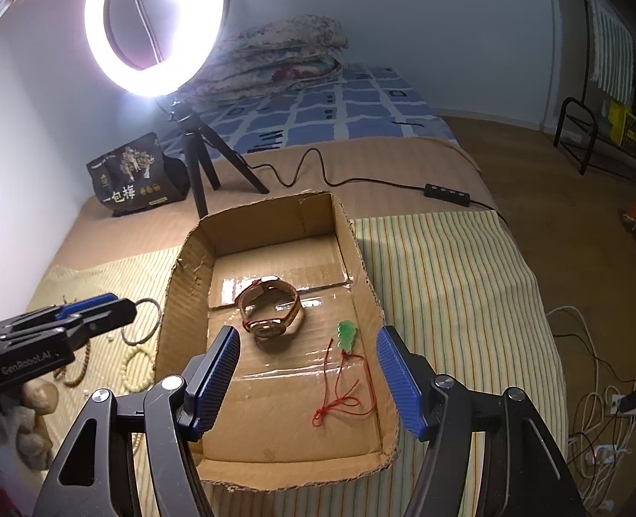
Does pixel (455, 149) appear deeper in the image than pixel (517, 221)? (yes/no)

No.

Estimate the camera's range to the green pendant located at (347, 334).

22.3 centimeters.

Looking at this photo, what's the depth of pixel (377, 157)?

42.3 centimeters.

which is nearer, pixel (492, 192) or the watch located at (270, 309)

The watch located at (270, 309).

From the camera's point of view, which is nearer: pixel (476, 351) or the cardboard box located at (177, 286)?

Pixel (476, 351).

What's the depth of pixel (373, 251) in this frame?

28.5 centimeters.

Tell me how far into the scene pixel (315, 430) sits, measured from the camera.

17.3 centimeters.

